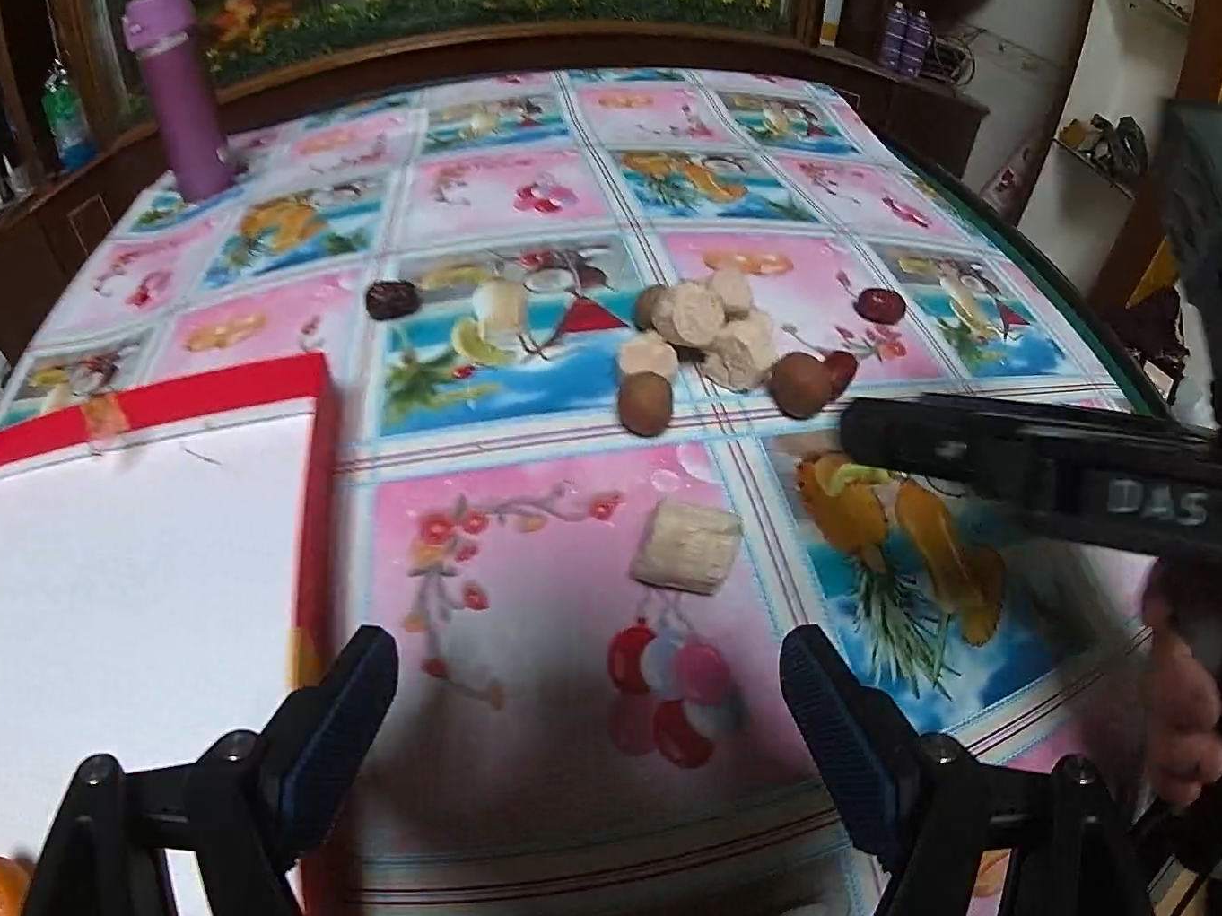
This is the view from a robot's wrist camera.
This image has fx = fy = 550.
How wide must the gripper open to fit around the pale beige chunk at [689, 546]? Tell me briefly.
I'd put it at 27mm.
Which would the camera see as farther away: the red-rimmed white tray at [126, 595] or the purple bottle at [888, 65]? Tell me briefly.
The purple bottle, by depth.
